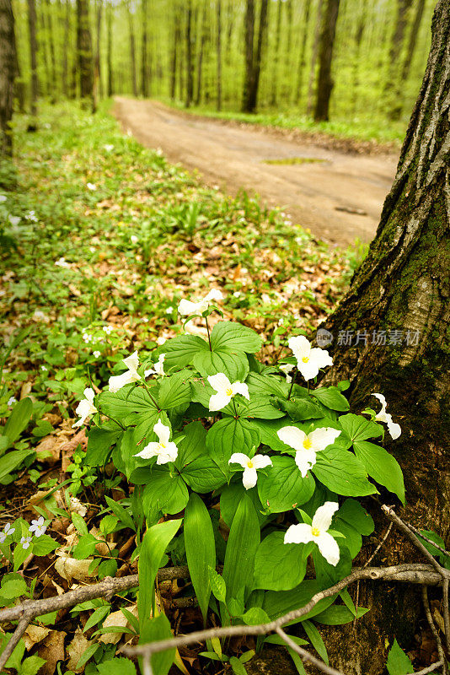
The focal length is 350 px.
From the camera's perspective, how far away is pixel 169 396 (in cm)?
153

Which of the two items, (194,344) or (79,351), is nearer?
(194,344)

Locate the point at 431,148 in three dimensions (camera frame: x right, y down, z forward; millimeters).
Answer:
(928, -852, 1586)

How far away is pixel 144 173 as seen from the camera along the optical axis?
6.76 m

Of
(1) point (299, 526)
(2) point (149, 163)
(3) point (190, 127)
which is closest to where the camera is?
(1) point (299, 526)

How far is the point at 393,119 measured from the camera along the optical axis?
44.7 feet

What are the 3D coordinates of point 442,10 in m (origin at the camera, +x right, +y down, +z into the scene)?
(0.95, -1.43, 1.54)

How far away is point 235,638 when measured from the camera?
1.37 m

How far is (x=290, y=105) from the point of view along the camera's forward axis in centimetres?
2423

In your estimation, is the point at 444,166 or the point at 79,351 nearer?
the point at 444,166

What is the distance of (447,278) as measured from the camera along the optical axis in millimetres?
1563

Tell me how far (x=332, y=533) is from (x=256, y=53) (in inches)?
852

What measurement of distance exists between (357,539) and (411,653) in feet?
1.64

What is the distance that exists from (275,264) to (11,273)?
3.06 meters

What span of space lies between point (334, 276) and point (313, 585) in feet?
10.4

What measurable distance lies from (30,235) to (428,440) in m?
4.44

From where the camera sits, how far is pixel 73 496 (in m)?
1.96

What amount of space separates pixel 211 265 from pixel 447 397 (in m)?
3.00

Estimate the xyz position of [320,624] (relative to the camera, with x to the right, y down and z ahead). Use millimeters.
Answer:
(363, 1090, 1338)

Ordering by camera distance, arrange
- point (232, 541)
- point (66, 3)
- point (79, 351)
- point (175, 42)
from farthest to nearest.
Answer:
1. point (175, 42)
2. point (66, 3)
3. point (79, 351)
4. point (232, 541)

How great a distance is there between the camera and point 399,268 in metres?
1.72

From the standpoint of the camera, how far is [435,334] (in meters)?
1.60

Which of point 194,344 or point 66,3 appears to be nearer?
point 194,344
